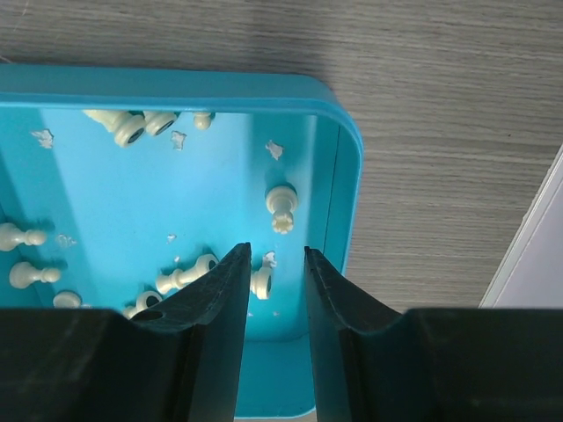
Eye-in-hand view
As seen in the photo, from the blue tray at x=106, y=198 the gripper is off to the right.
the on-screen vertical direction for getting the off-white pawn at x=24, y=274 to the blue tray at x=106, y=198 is up
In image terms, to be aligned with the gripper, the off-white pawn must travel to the right.
